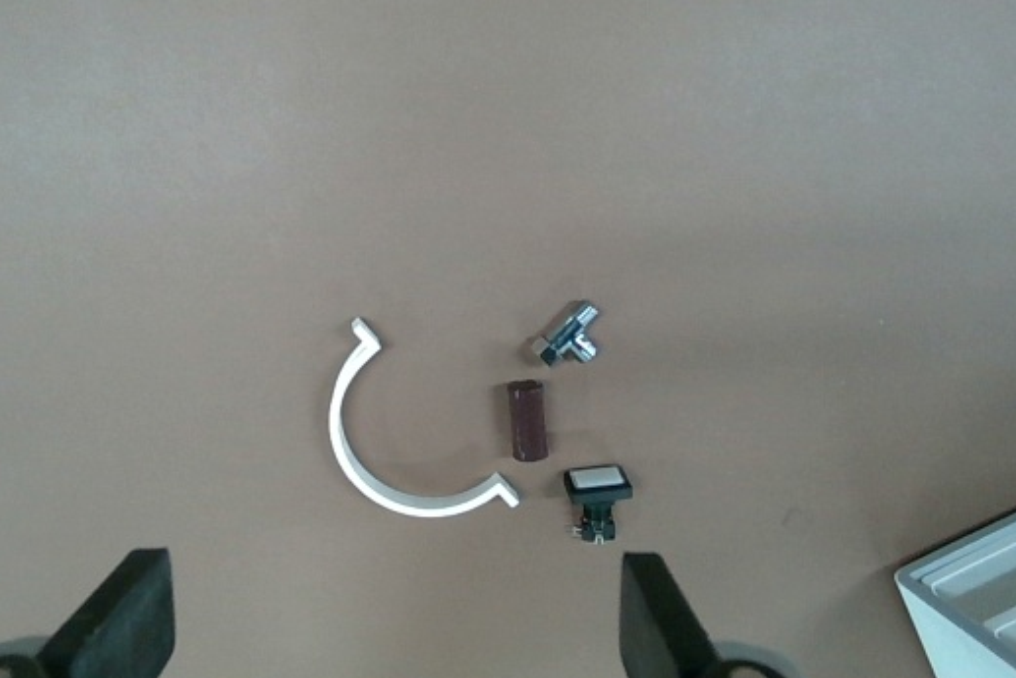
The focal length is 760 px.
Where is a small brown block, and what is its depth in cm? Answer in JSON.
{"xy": [527, 419], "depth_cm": 61.0}
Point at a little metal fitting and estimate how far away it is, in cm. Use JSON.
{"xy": [570, 337], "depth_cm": 60.5}
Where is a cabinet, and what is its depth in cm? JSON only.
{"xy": [1009, 594], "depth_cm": 64.8}
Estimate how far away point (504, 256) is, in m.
0.61
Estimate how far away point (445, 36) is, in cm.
57.6
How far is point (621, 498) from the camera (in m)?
0.61
